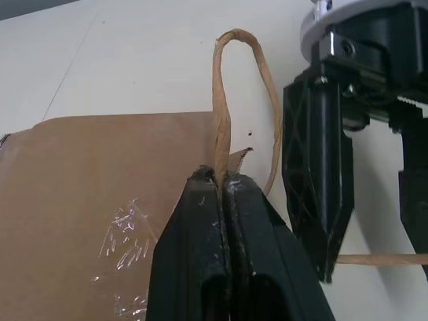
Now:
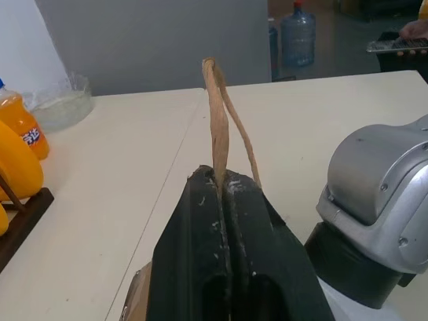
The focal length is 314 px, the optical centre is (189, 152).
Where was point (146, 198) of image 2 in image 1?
[33, 117]
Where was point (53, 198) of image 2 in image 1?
out of view
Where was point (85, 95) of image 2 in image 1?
out of view
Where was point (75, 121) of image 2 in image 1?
out of view
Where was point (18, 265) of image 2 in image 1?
out of view
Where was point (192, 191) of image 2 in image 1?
on the gripper
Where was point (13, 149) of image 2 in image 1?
out of view
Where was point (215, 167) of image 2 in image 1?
on the gripper
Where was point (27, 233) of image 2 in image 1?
out of view
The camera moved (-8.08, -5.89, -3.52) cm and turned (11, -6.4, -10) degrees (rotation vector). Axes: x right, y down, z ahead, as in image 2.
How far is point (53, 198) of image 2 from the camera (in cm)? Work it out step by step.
Same point in image 1: out of view, so can't triangulate
Depth: about 46.3 cm
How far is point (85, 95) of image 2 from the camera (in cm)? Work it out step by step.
Same point in image 1: out of view, so can't triangulate
Depth: about 73.0 cm
